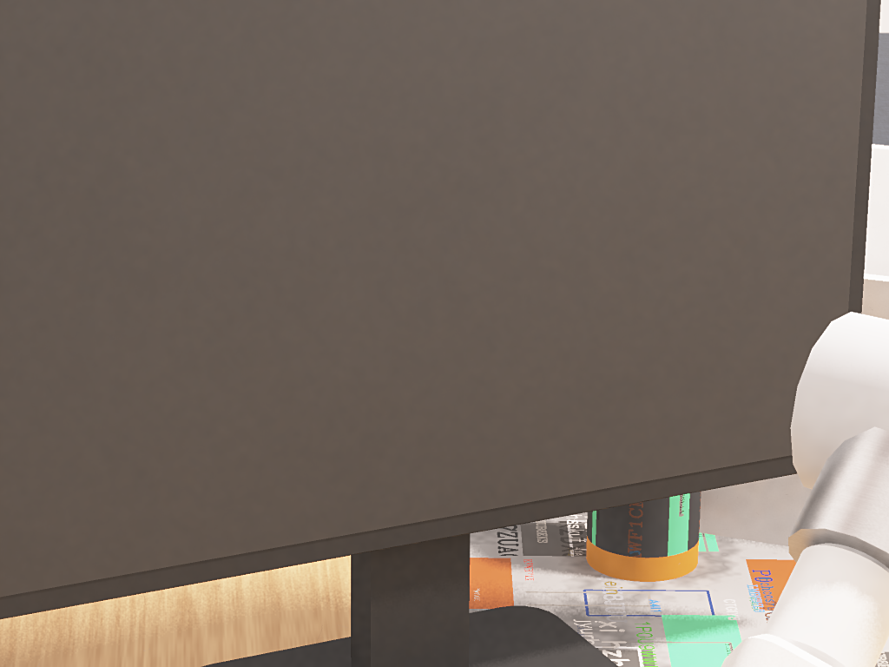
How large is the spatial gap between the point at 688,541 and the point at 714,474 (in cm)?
14.1

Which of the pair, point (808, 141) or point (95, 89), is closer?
point (95, 89)

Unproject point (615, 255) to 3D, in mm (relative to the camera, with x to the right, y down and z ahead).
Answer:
(85, -39, 1295)

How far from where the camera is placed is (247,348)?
4.003ft

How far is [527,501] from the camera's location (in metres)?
1.31

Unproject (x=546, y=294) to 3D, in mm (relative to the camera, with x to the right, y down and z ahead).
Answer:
(50, -19, 1284)

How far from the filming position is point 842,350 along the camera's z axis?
1009mm

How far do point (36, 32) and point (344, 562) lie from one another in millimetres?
484

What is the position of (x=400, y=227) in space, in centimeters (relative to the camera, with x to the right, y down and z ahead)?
(-2.1, -5.0, 123.7)

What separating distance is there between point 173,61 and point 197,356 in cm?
14.0

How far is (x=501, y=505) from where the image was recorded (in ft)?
4.29

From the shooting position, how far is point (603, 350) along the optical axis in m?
1.31

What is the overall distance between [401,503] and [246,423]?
98 millimetres

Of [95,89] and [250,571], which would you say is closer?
[95,89]

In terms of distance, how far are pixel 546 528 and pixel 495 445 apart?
0.911 feet

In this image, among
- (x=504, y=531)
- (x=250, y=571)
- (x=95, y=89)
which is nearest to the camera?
(x=95, y=89)

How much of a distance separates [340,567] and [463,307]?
29.6 centimetres

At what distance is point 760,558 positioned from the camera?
5.005 feet

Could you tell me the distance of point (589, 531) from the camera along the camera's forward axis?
1.51 metres

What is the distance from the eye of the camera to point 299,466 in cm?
125.1

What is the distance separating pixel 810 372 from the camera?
1010 millimetres

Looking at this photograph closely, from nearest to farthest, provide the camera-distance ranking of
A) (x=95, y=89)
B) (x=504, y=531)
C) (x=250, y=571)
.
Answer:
(x=95, y=89)
(x=250, y=571)
(x=504, y=531)
